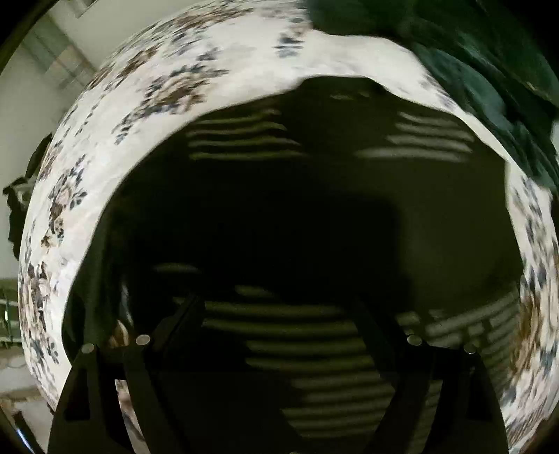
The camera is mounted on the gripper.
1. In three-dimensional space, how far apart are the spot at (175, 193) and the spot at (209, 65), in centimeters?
31.6 centimeters
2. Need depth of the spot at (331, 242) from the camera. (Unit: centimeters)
19.2 centimeters
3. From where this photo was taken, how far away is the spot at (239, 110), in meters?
0.247 meters
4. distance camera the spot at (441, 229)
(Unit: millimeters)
182 millimeters
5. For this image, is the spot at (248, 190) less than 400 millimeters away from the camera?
Yes
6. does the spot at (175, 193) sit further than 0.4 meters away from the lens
No
